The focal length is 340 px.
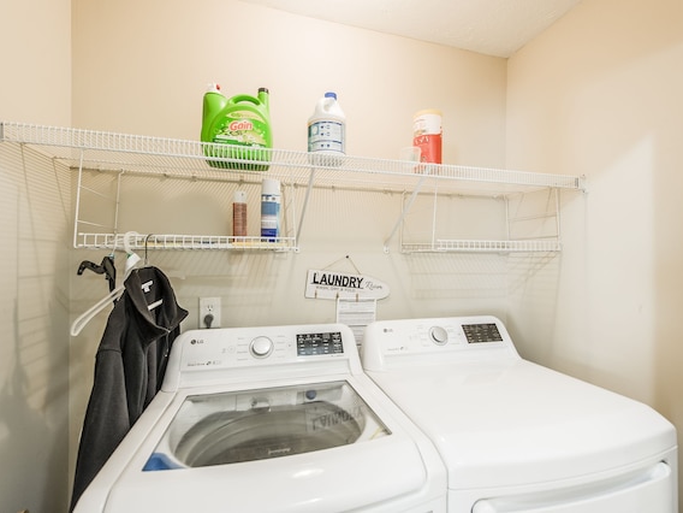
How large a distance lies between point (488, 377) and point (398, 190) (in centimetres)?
89

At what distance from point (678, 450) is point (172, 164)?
77.8 inches

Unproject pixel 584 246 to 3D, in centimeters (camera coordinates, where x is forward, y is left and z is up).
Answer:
(139, -99, 4)

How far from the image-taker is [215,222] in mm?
1407

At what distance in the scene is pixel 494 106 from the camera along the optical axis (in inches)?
71.4

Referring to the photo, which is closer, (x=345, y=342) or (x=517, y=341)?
(x=345, y=342)

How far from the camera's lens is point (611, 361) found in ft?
4.15

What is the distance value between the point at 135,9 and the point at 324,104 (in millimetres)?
866

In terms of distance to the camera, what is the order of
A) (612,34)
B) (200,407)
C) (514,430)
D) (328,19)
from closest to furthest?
(514,430) → (200,407) → (612,34) → (328,19)

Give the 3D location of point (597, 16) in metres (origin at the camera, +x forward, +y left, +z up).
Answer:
(1.34, -1.01, 0.95)

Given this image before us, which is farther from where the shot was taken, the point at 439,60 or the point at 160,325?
the point at 439,60

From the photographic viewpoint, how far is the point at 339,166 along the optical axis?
4.07ft

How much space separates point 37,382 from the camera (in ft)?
3.48

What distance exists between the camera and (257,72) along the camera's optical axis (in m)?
1.47

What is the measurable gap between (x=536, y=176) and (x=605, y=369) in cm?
80

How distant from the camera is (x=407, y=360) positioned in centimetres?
134

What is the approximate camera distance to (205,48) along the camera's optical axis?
1405 mm

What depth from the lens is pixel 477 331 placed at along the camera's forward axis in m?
1.48

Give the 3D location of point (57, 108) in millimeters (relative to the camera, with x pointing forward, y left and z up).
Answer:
(1173, 967, 501)

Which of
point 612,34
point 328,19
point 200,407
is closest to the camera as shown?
point 200,407

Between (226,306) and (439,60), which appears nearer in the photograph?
(226,306)

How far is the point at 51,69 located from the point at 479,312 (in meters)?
2.00

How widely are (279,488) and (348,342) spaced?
2.30 ft
